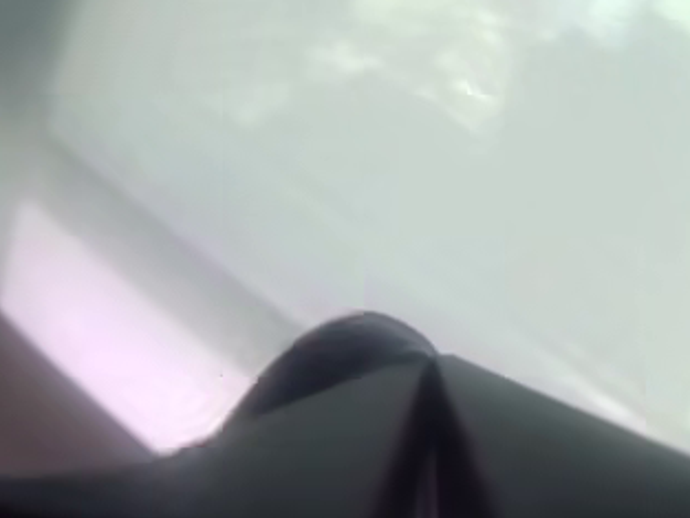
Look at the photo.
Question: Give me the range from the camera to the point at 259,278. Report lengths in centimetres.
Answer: Approximately 73.5 centimetres.

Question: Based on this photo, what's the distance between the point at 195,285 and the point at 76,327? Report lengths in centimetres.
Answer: About 20.7 centimetres, straight-line.

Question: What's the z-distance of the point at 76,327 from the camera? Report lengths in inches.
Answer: Roughly 34.4 inches from the viewpoint.

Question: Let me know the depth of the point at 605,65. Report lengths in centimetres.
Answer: It's about 53.8 centimetres away.

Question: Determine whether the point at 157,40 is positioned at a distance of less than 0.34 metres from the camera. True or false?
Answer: false

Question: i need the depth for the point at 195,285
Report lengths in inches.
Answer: Approximately 30.4 inches.

